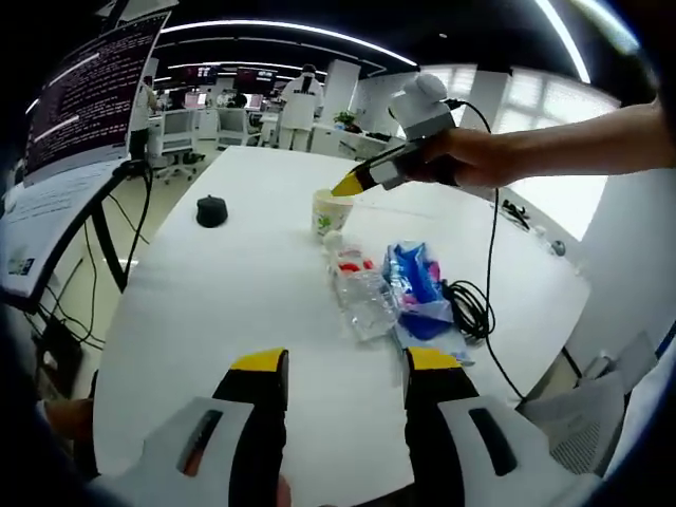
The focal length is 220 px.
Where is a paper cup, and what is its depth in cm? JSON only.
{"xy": [332, 210], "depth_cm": 36.2}
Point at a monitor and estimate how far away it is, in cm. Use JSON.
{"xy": [257, 81], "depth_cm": 234.7}
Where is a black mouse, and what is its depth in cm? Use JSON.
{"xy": [212, 210], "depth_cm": 34.8}
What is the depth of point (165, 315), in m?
0.192
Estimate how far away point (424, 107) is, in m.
0.203
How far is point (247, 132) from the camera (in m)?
2.194
